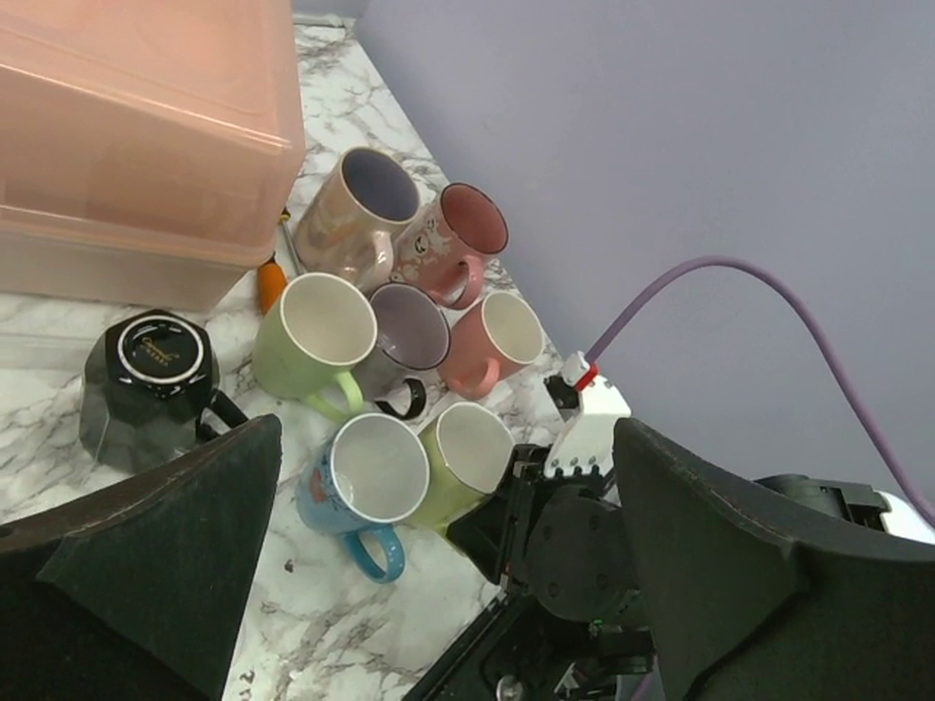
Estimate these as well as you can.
Input: Gripper needs to go left or right to reach the blue handle? Reply in plain English.
Output: To line up with the blue handle, the gripper must shift left.
Input: In which lateral direction, left or right, does the yellow-green mug at pixel column 316, row 332 sit relative to the gripper? Reply in plain English.
Output: The yellow-green mug at pixel column 316, row 332 is positioned to the gripper's left.
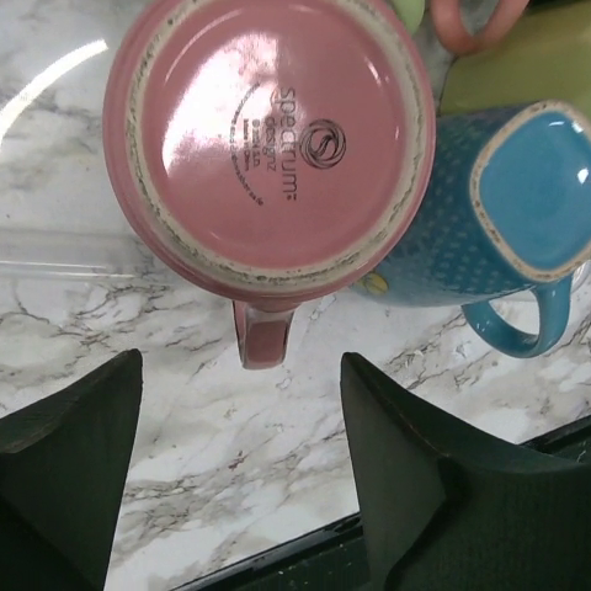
Input: Gripper needs to go left or right to reach the green mug at pixel column 582, row 54? Reply in plain English.
Output: To line up with the green mug at pixel column 582, row 54, the gripper must shift right.
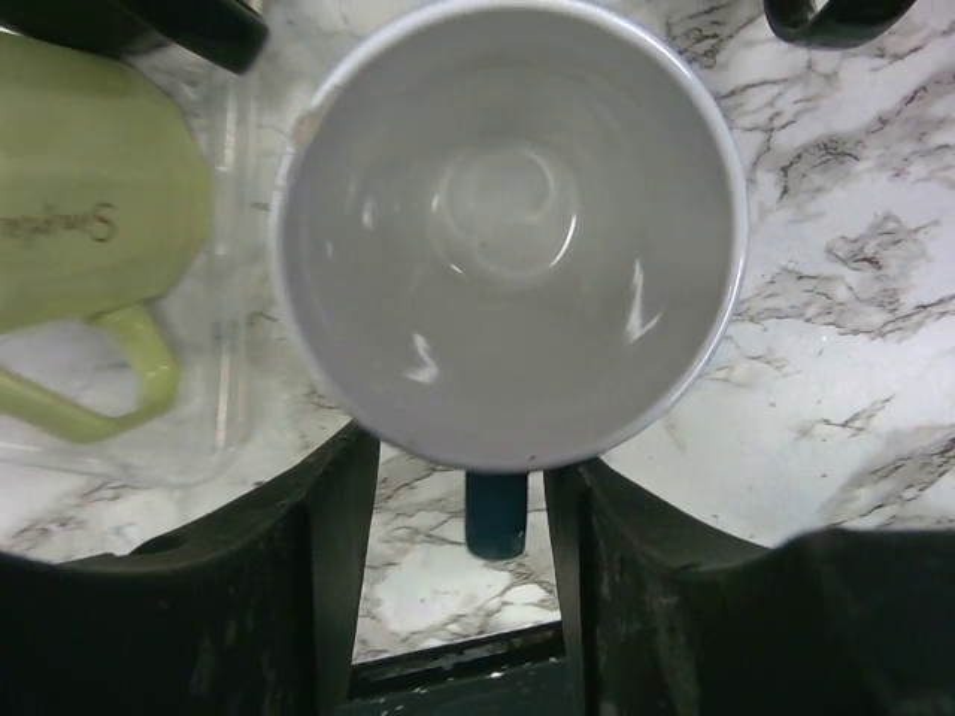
Input: Gripper needs to go left or right to reach the green mug? Reply in plain English.
Output: To line up with the green mug, the gripper must shift left.
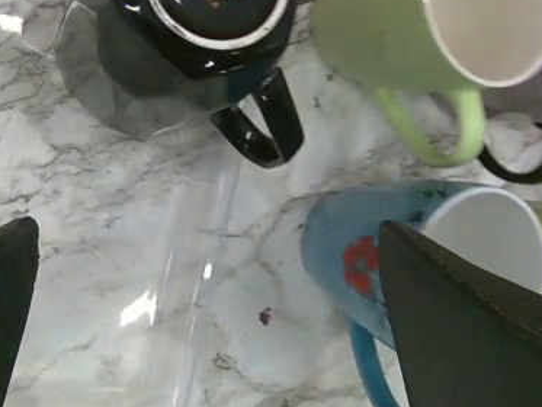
Input: Gripper needs to go left or right to reach the blue mug? Reply in plain English.
Output: To line up with the blue mug, the gripper must shift right.
